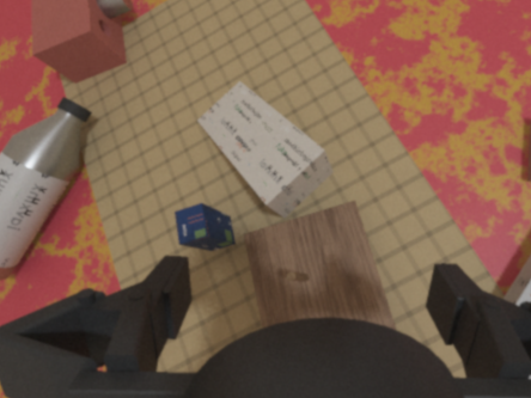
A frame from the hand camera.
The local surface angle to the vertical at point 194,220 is 90°.
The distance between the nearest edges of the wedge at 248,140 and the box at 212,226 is 3.8 centimeters.
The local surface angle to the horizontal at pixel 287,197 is 90°.
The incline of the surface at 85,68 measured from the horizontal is 90°.
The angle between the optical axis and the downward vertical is 22°.
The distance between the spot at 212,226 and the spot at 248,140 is 8.8 centimeters.
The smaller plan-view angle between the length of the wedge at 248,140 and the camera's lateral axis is 50°.
